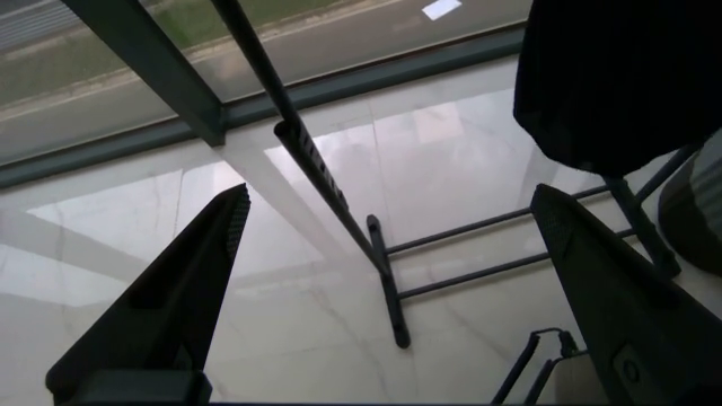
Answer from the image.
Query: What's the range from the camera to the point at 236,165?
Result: 1.39 metres
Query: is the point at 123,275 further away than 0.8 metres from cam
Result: Yes
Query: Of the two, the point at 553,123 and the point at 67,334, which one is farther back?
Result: The point at 67,334
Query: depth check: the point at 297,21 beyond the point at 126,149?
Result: No
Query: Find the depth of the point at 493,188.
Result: 1.12 metres
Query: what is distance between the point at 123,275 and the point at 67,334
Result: 0.25 metres
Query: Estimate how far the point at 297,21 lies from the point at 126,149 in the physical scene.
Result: 0.89 metres
